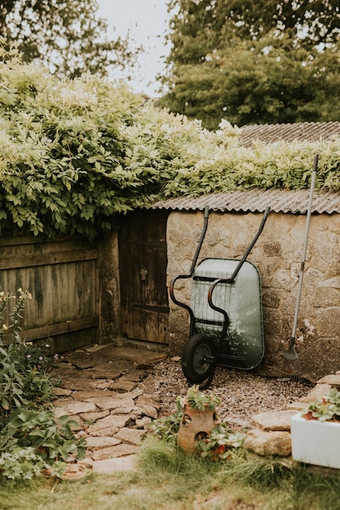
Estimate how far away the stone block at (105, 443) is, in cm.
433.6
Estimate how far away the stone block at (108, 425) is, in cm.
474.2
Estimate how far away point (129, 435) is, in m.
4.477
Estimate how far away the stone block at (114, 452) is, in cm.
417.2
